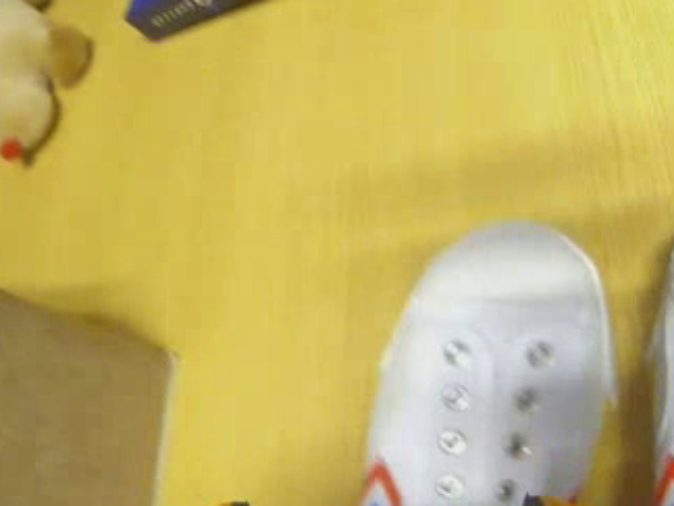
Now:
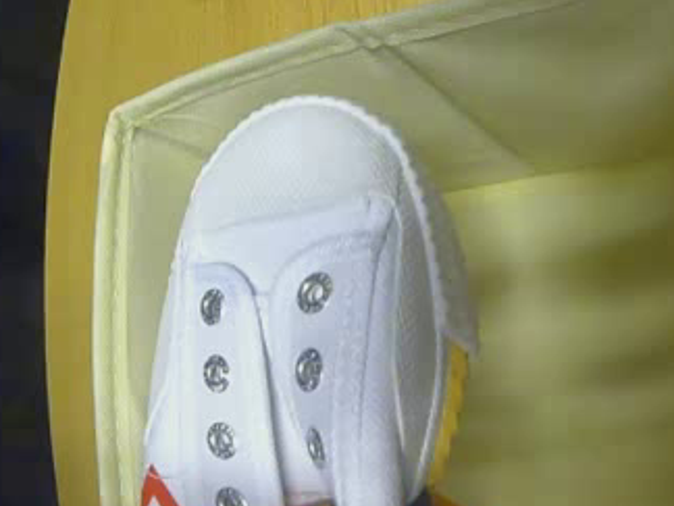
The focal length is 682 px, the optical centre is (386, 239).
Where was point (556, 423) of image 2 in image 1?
out of view
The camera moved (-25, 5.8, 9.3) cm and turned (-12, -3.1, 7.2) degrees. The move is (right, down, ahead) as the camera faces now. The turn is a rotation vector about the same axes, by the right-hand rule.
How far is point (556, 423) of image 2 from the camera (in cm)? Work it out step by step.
In image 1: out of view, so can't triangulate
Depth by eye ≈ 29.4 cm
